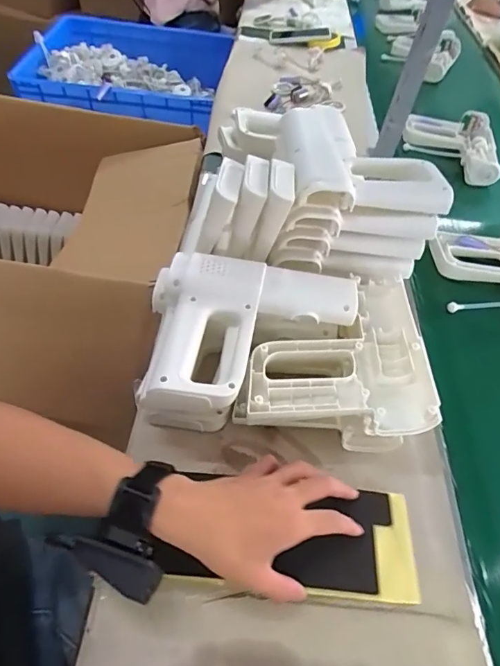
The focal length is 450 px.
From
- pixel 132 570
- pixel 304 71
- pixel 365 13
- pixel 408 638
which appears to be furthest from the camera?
pixel 365 13

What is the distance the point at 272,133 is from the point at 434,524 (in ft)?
1.919

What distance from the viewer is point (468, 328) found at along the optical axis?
68.0 centimetres

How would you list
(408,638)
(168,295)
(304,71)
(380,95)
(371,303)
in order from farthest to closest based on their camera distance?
(380,95) → (304,71) → (371,303) → (168,295) → (408,638)

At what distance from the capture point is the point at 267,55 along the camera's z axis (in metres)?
1.130

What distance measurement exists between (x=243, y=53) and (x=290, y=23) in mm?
271

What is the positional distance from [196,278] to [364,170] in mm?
270

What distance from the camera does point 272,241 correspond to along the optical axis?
1.743 ft

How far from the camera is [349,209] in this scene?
0.516m

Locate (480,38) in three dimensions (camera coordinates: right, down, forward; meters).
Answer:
(0.728, -0.930, 1.383)

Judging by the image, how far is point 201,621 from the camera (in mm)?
387

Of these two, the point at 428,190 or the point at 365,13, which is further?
the point at 365,13

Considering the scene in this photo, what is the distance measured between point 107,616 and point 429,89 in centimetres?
130.8

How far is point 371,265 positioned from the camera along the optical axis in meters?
0.569

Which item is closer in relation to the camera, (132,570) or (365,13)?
(132,570)

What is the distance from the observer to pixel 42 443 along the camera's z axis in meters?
0.364

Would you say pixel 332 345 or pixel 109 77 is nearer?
pixel 332 345

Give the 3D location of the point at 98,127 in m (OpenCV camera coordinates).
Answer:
(-0.324, -0.439, 0.943)

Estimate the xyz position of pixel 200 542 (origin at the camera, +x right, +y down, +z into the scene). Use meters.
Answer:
(-0.038, 0.160, 0.344)

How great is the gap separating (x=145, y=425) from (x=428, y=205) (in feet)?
1.358

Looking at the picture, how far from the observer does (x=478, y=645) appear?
0.389 meters

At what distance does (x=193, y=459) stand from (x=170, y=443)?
0.032 metres

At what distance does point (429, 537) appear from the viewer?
17.53 inches
